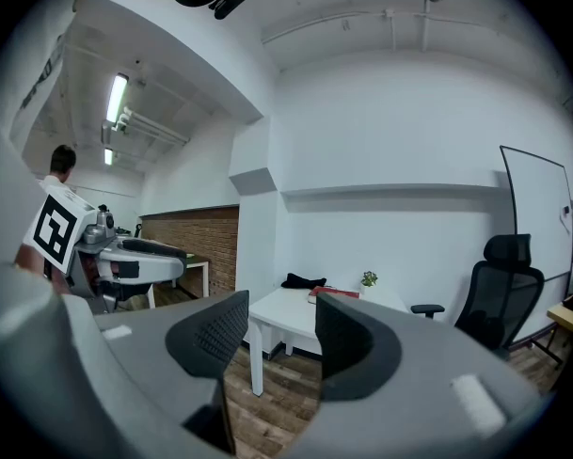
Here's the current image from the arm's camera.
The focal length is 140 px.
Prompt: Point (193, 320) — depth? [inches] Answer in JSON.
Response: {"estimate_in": 2.4}

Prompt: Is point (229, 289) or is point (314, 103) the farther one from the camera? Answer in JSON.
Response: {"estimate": "point (229, 289)"}

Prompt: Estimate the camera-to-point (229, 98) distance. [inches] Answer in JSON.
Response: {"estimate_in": 29.2}

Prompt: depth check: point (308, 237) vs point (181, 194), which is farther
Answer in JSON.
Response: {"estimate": "point (181, 194)"}

